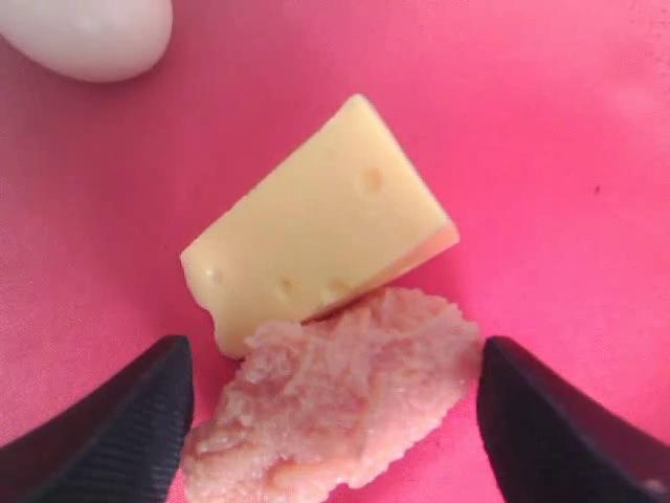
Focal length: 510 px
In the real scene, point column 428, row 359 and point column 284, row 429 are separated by 0.032 m, point to point.
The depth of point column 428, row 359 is 0.107 m.
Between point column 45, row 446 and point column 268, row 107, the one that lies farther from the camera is point column 268, row 107.
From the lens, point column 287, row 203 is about 0.112 m away.
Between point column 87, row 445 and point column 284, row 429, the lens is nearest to point column 87, row 445.
